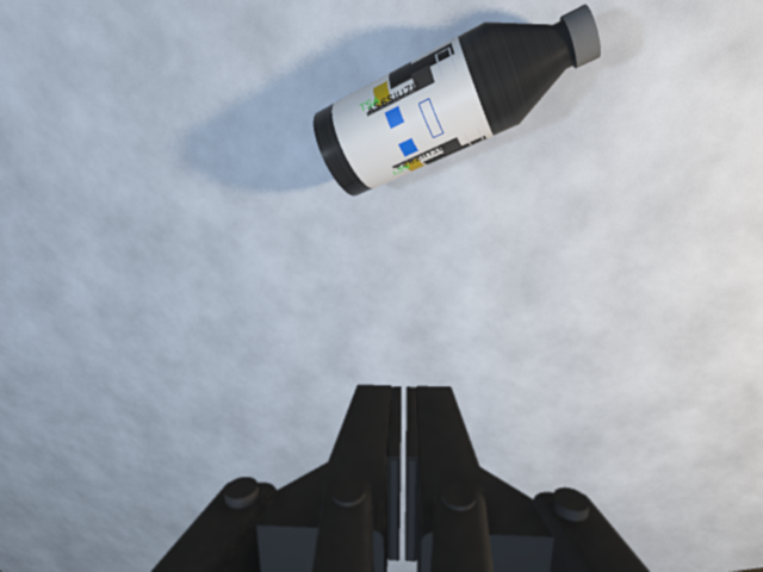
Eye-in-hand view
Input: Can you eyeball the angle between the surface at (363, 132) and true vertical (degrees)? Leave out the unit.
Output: 77
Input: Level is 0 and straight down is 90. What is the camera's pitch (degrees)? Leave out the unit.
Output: 60
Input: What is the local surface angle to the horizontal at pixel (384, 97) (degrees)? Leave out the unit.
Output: 40
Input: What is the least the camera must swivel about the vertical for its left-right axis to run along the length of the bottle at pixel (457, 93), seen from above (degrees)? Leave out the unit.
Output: 26
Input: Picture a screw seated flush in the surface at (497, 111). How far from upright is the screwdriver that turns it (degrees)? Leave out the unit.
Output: 30
